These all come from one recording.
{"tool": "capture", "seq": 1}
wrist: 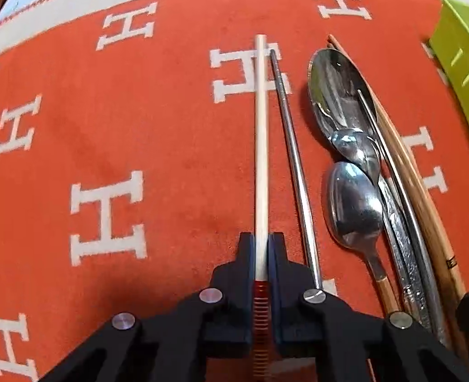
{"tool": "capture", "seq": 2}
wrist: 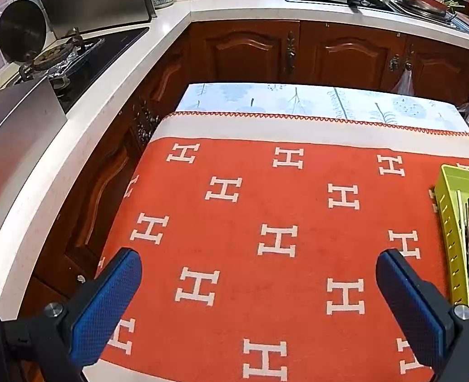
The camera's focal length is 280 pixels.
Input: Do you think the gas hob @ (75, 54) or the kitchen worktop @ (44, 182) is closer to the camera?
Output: The kitchen worktop.
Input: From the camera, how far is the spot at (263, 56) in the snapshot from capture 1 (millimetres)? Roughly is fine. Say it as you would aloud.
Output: One hundred sixty-three millimetres.
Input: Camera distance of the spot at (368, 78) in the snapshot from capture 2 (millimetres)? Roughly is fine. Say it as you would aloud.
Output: Eight hundred thirty-four millimetres.
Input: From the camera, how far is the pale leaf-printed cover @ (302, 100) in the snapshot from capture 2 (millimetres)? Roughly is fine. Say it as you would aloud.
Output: Five hundred forty-six millimetres.
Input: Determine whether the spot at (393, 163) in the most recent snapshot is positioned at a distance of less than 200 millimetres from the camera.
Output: No.
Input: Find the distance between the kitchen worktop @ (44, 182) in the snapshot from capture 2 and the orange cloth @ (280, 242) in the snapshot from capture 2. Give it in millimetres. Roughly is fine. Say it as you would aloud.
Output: Three hundred twenty-seven millimetres.
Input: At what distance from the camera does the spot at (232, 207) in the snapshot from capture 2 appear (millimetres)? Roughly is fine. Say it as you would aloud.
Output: Three hundred ninety millimetres.
